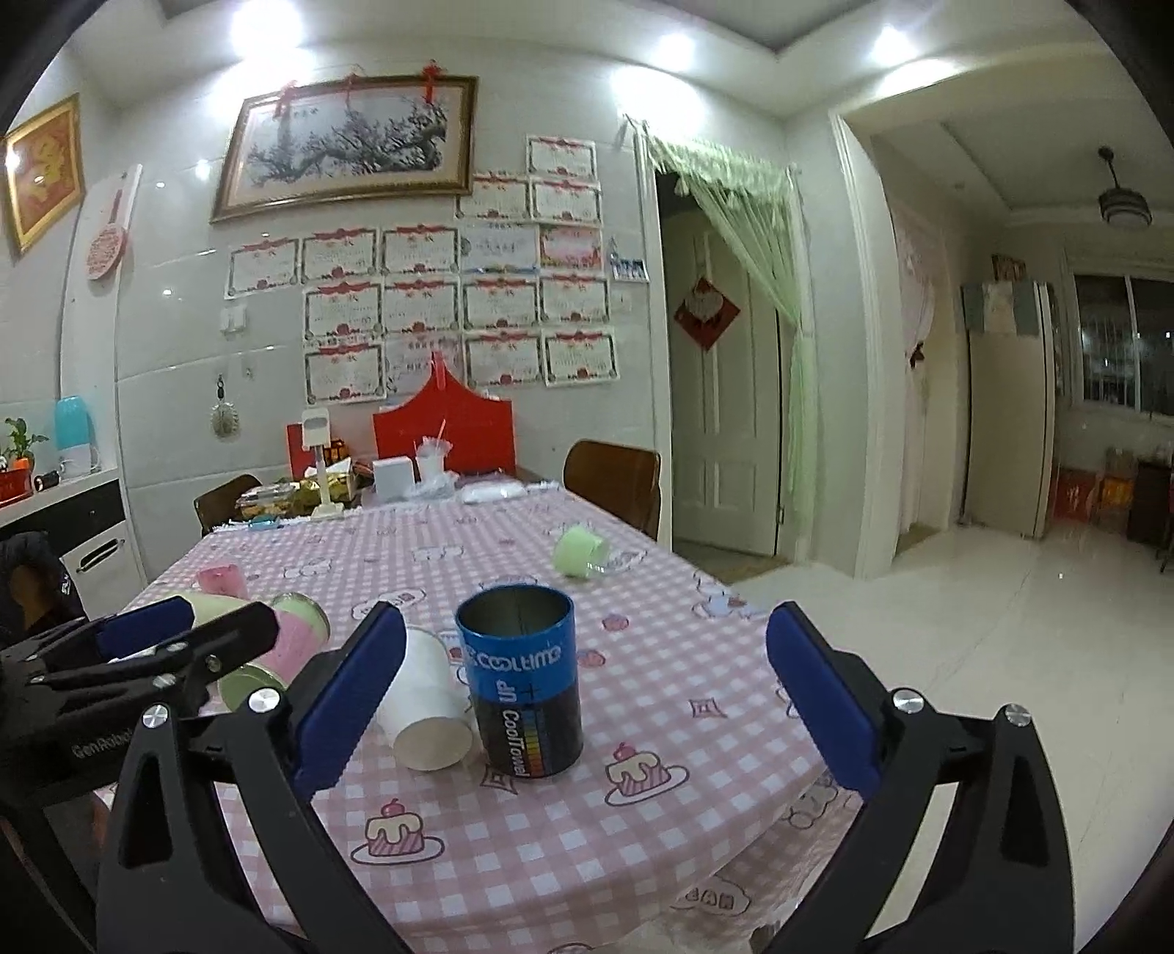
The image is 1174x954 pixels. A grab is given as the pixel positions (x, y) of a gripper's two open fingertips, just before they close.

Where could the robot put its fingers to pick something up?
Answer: [[446, 659], [593, 643]]

